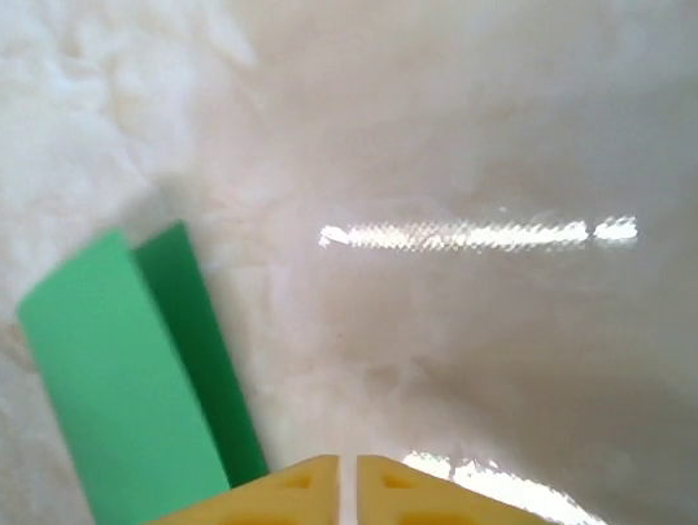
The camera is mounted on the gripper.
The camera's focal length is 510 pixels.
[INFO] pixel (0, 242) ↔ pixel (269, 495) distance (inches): 7.3
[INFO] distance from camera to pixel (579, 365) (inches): 3.7
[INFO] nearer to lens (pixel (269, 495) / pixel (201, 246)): pixel (269, 495)
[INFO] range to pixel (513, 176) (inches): 3.8
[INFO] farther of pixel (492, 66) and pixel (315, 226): pixel (315, 226)
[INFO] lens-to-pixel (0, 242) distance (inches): 7.9
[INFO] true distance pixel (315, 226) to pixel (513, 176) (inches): 1.8
